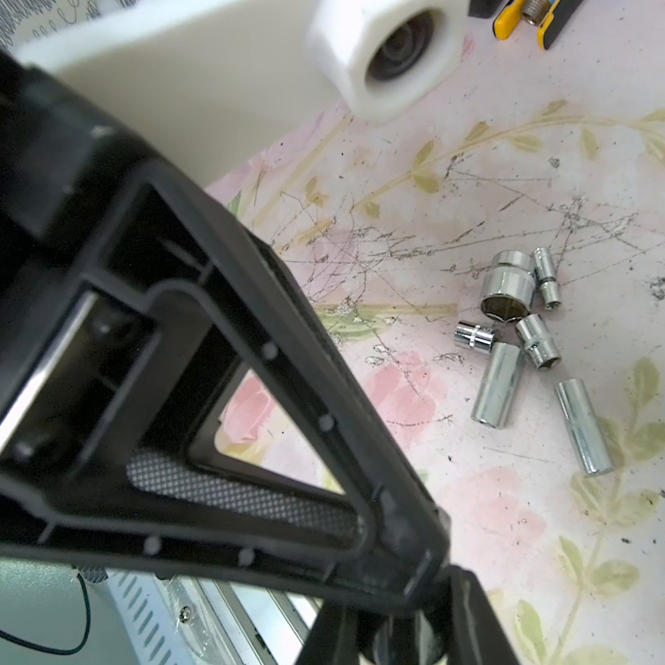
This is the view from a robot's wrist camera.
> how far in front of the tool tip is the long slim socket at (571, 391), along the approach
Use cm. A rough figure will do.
14 cm
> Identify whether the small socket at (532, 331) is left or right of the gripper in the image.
Right
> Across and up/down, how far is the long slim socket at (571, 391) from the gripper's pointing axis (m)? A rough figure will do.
0.09 m right, 0.04 m down
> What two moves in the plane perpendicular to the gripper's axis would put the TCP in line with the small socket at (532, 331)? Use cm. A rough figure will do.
8 cm right, 2 cm down
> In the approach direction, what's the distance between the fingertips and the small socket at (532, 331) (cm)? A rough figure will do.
17 cm
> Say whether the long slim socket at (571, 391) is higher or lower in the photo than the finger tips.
Higher
